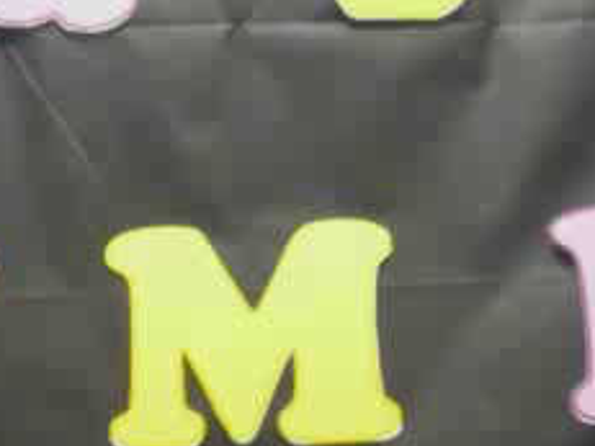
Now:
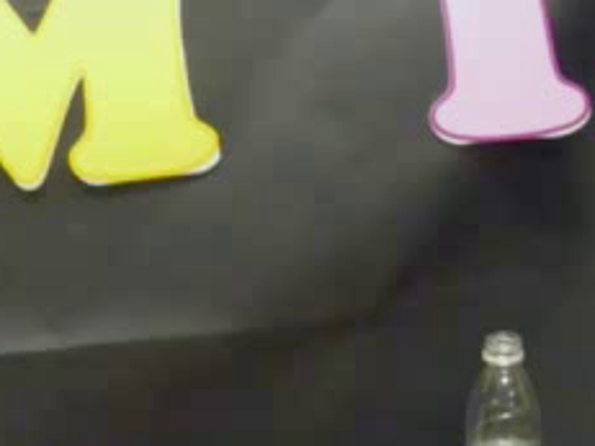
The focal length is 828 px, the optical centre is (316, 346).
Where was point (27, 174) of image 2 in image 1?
[241, 430]
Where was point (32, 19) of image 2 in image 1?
[252, 298]
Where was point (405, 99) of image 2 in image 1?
[552, 385]
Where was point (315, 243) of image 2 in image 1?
out of view
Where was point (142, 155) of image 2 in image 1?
[339, 423]
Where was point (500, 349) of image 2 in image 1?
out of view
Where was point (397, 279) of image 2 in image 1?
out of view
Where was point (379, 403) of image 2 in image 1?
out of view
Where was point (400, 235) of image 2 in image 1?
out of view
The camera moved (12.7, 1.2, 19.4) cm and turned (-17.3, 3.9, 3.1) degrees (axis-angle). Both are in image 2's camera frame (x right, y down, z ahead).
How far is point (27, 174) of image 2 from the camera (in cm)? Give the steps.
In image 1: (241, 430)
Lens distortion: too large to triangulate
Estimated depth ≈ 74.8 cm
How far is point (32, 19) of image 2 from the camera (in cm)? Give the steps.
In image 1: (252, 298)
Lens distortion: too large to triangulate
Estimated depth ≈ 71.3 cm
